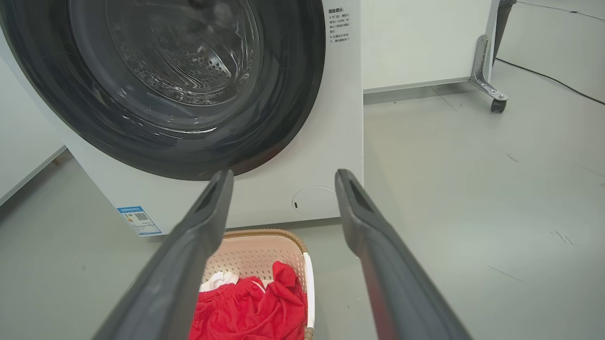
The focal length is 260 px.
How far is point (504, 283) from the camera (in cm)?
47.1
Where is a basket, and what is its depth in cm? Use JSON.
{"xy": [252, 248], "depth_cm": 50.4}
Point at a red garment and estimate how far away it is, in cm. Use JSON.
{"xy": [241, 312], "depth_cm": 44.6}
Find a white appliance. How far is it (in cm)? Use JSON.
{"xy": [175, 52], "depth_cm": 44.9}
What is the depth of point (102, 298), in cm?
61.1
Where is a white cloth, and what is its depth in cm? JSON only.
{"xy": [222, 278], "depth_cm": 52.7}
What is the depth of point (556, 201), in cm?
58.9
